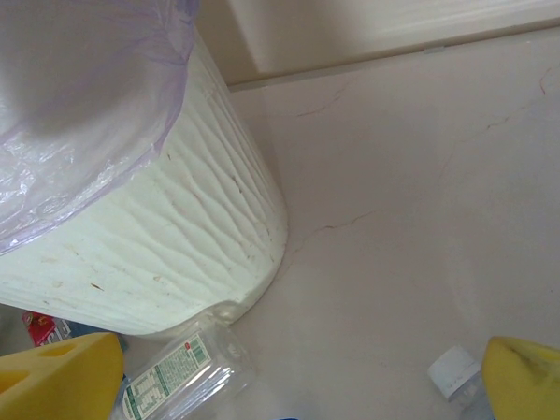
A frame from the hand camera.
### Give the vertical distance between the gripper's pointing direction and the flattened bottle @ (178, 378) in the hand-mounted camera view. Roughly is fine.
Down: 155 millimeters

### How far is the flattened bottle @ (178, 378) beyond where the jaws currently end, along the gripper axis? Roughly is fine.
About 122 millimeters

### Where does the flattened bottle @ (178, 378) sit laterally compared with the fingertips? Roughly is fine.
Left: 92 millimeters

